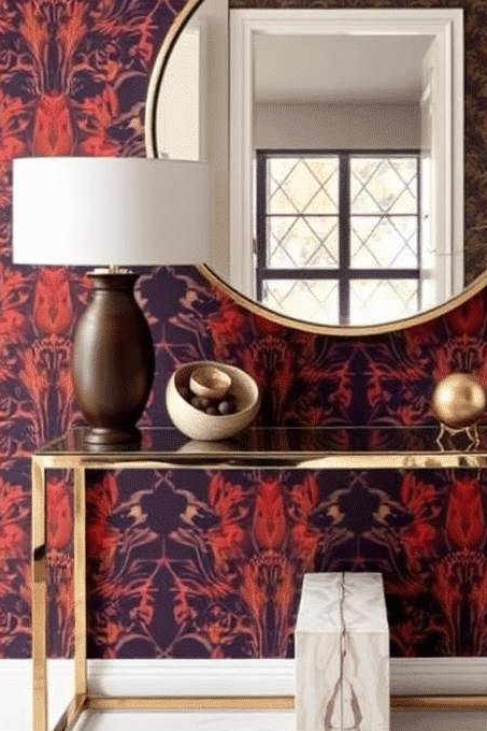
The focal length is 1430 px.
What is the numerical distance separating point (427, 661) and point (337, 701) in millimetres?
414

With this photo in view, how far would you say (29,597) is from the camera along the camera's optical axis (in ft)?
11.9

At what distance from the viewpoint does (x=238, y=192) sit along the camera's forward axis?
11.4 feet

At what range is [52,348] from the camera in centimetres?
363

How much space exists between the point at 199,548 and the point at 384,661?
0.62 meters

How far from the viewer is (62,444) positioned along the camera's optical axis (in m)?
3.32

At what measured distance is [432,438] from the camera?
3.35 meters

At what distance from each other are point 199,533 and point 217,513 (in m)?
0.07

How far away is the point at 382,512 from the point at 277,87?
1085mm

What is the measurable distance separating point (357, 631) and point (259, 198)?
3.45 ft

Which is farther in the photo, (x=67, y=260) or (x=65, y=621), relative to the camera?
(x=65, y=621)

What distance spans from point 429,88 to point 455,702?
58.9 inches

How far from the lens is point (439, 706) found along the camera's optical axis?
3528mm

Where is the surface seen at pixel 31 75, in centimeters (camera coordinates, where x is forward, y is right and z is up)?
(357, -53, 72)

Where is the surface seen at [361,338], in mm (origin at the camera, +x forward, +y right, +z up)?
(3551, 294, 68)

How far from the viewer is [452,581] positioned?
360 cm

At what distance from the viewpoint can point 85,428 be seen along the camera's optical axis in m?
3.43

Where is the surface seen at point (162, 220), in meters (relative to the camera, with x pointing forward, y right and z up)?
(3.15, -0.18, 0.32)

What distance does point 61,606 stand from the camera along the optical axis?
369 centimetres
